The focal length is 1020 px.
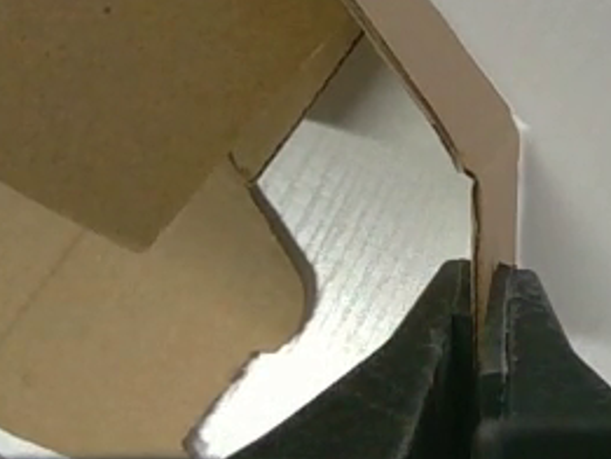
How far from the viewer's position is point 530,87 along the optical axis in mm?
197

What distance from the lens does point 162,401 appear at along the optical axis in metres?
0.23

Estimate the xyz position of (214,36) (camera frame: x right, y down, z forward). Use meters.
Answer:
(-0.013, -0.028, 0.154)

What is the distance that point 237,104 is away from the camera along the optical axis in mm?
168

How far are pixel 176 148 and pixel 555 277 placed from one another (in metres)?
0.08

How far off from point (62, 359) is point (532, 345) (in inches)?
6.03

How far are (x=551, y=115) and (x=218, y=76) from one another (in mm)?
71

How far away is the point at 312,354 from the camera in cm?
22.0

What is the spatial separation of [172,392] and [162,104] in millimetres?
92

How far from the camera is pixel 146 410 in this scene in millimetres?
233

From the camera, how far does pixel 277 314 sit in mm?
220

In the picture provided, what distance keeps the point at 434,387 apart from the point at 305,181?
0.12 metres

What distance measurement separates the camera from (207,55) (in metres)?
0.15

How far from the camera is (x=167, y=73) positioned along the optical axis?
6.00 inches

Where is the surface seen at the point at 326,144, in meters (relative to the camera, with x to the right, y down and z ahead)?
(0.005, -0.018, 0.211)

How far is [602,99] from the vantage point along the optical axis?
19.4 cm

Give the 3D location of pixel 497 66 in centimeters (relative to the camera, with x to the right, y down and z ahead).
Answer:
(3.8, -3.2, 19.9)
